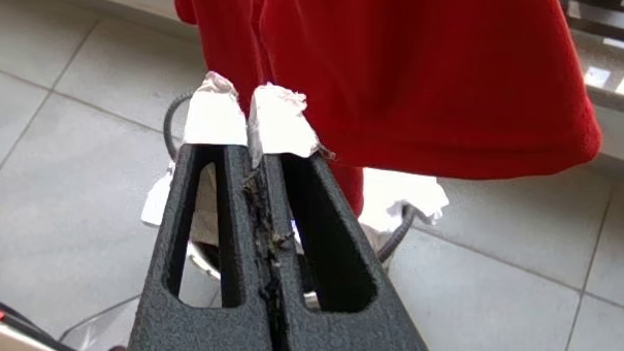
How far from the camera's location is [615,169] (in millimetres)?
1333

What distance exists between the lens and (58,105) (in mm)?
1512

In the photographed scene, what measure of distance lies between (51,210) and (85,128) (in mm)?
207

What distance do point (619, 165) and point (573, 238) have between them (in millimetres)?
156

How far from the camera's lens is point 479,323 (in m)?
1.26

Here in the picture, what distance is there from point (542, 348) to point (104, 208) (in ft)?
2.83

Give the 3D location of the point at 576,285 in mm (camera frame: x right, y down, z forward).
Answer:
(451, 187, 1273)

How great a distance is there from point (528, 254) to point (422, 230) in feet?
0.61

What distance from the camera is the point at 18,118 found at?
1514 millimetres

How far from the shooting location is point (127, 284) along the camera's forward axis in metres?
1.30

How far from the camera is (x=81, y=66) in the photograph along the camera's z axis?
155.0 cm

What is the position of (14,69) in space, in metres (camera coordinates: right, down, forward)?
(-0.744, -0.266, 1.576)

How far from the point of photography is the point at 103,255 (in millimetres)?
1338

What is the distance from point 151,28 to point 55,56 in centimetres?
25.7

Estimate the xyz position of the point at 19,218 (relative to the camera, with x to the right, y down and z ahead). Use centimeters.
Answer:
(-64.1, 9.7, 139.7)

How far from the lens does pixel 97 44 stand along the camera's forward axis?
1570mm

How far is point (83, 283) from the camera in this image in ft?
4.32

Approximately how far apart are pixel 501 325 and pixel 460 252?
144 millimetres
